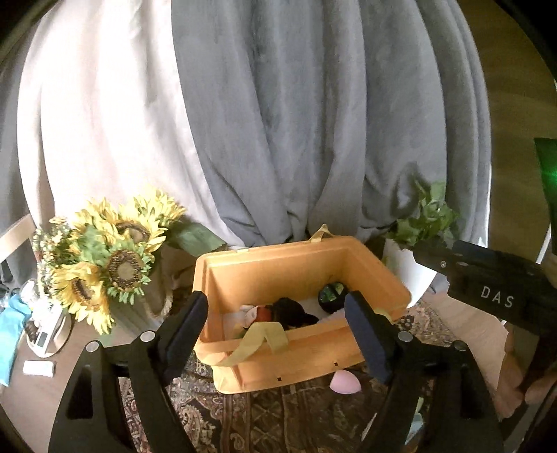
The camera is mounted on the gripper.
How far is the orange box at column 376, row 268 from where the picture was taken? I need it in cm.
=> Approximately 31.8 centimetres
How far is pixel column 327, row 352 beyond the box stand yellow sunflowers at column 115, row 258 as seen from the camera? I need it in cm.
=> Approximately 7.0 centimetres
At what distance from the camera does the pale green strap at column 258, row 340 appear? I need it in cm.
=> Approximately 20.0 centimetres
